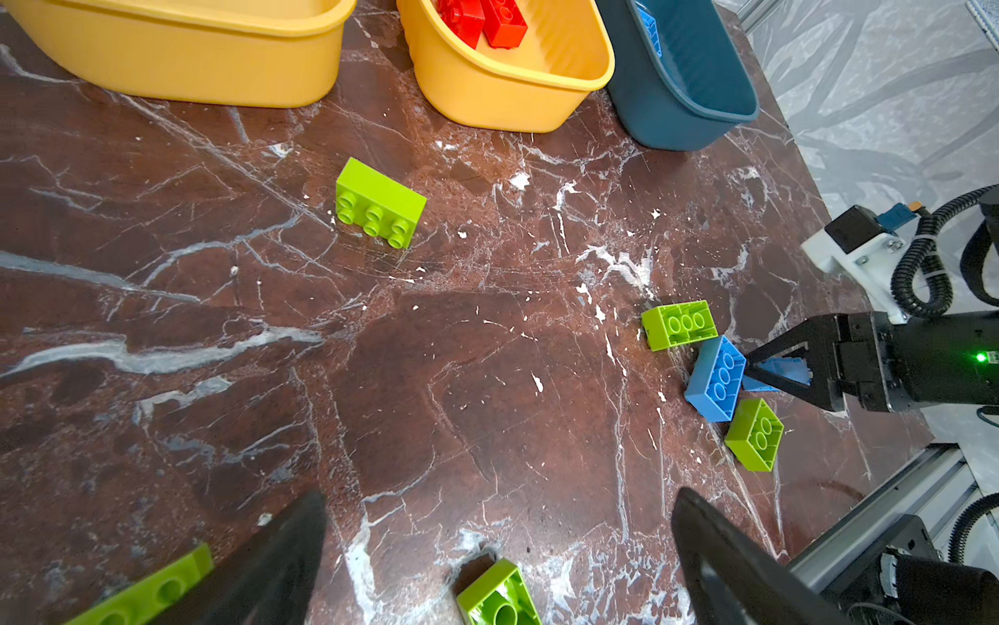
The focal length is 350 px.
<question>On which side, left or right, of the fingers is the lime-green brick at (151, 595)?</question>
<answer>For the lime-green brick at (151, 595), it's left.</answer>
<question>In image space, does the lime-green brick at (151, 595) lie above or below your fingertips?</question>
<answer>In the picture, the lime-green brick at (151, 595) is below the fingertips.</answer>
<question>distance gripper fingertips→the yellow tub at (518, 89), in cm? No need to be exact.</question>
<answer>25 centimeters in a straight line.</answer>
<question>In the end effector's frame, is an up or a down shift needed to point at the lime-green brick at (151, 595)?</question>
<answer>Shift down.</answer>
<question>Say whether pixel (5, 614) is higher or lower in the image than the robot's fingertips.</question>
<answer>In the image, pixel (5, 614) appears lower than the robot's fingertips.</answer>
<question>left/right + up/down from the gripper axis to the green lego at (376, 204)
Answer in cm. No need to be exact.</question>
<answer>The gripper should go 7 centimeters left and 5 centimeters up.</answer>
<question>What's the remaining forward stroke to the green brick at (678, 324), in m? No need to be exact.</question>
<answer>0.19 meters along the approach axis.</answer>
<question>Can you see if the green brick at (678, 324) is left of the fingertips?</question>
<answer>Nope</answer>
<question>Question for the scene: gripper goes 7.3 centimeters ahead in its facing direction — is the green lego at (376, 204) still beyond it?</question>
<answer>Yep</answer>
